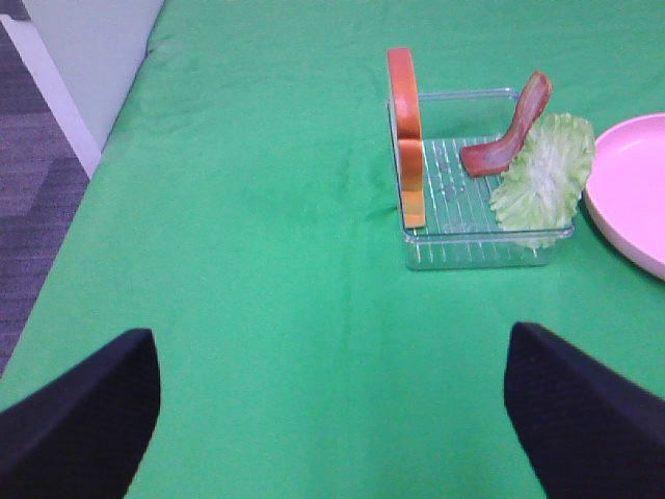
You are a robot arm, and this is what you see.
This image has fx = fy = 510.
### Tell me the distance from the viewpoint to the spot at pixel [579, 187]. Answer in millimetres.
391 mm

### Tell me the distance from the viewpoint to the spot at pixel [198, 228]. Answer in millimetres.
490 mm

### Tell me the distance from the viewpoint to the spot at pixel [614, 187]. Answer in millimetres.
476 mm

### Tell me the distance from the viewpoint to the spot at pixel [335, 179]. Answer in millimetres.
523 mm

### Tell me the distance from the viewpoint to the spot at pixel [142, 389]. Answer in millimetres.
110 mm

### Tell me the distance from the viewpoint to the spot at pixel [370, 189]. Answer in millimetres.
510 mm

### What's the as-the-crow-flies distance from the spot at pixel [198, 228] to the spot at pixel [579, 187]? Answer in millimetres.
330 mm

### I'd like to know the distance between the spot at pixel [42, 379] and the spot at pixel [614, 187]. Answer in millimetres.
512 mm

